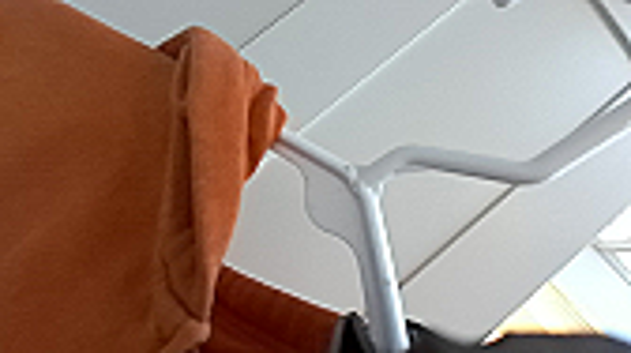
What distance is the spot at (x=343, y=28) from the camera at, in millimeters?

383 millimeters.

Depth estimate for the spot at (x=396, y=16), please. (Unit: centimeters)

38.0 centimeters.

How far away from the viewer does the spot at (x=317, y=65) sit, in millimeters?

380 millimeters.

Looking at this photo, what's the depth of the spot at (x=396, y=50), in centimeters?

38.2 centimeters.

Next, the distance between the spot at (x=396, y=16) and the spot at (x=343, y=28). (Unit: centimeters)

6.1 centimeters.

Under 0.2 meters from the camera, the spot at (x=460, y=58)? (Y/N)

N.

